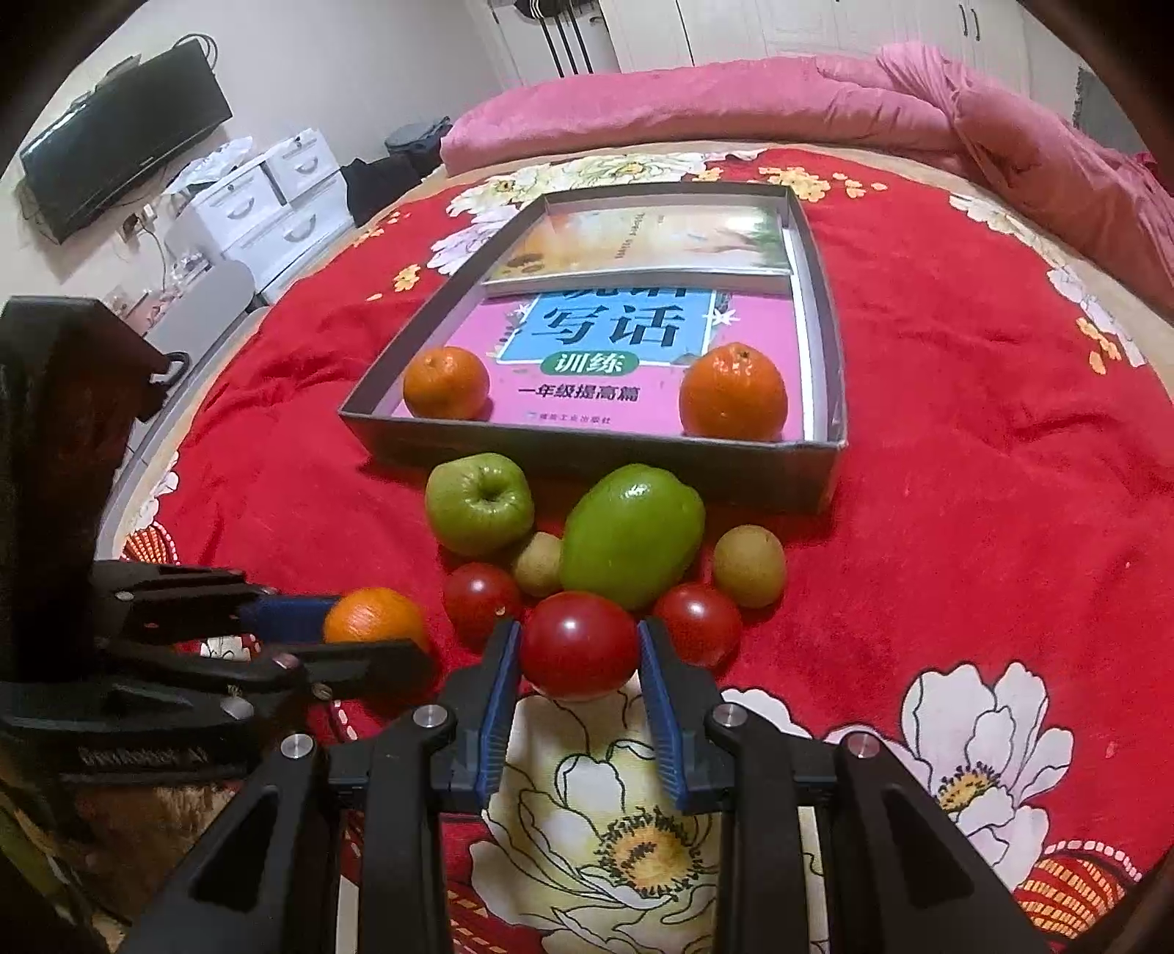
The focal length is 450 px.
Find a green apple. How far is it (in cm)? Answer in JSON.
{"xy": [478, 505], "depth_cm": 15.2}
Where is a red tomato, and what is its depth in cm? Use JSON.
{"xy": [580, 643], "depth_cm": 10.3}
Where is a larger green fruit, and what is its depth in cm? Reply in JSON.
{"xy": [633, 534], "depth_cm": 13.7}
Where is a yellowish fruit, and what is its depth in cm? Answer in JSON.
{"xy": [748, 558], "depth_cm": 13.4}
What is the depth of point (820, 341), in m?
0.185
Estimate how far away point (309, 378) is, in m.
0.317
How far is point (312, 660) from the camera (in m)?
0.105
